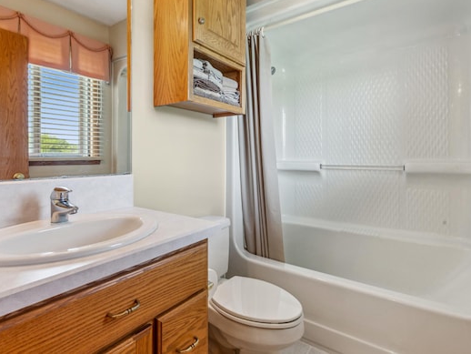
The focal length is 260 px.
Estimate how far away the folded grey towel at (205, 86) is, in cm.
138.7
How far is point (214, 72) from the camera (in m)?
1.420
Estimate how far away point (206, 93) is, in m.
1.382
